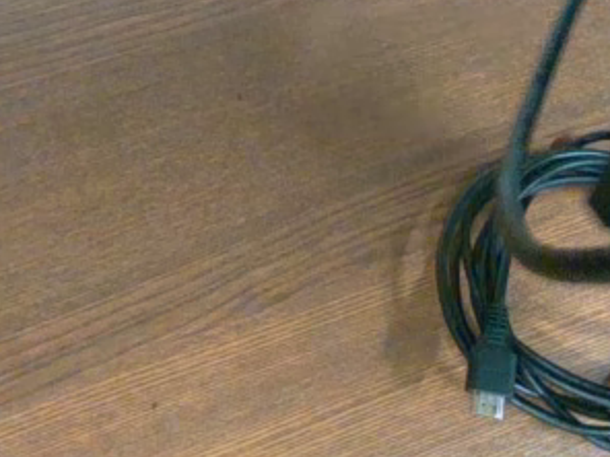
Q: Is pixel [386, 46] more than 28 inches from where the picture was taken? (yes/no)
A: no
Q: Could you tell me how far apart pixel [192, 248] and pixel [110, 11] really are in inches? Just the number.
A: 6.3
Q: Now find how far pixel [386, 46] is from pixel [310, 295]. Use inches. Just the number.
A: 6.2
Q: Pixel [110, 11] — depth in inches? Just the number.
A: 15.9
